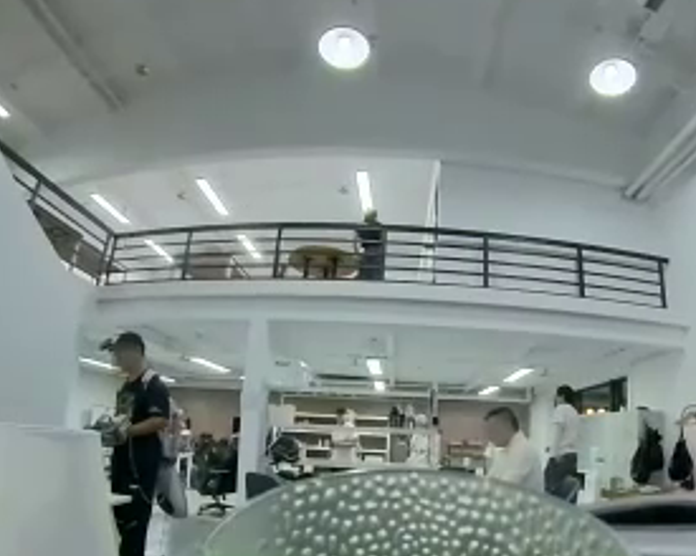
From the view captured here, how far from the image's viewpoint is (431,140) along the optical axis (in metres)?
5.24

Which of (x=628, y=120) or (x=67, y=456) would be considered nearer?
(x=67, y=456)

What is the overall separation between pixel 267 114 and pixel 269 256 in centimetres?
197.8

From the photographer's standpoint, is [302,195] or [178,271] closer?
[178,271]

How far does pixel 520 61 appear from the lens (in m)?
4.66

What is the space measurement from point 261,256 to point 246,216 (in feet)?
10.38

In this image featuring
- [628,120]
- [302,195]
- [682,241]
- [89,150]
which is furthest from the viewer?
[302,195]

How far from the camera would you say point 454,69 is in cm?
499.9

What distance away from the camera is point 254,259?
5348mm

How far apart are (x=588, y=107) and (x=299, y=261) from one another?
4.51m

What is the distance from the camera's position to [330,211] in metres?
7.84

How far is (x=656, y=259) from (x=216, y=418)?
27.922 feet

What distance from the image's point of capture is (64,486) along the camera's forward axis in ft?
0.80

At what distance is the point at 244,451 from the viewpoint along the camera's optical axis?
3.78 m

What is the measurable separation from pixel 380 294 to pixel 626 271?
131.30 inches

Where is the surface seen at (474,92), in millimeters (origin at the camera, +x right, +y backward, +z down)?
(1632, -5202, -2636)

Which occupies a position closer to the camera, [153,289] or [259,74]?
[153,289]

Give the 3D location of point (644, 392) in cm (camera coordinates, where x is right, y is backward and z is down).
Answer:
(424.9, -436.1, 139.9)

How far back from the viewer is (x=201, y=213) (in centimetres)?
807.7

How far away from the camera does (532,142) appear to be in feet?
16.69

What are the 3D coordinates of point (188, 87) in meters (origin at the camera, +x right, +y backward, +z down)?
(-2.304, -5.617, -2.855)

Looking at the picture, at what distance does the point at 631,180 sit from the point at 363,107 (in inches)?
152.44

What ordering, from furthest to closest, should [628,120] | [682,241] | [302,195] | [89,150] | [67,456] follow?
[302,195] → [89,150] → [628,120] → [682,241] → [67,456]
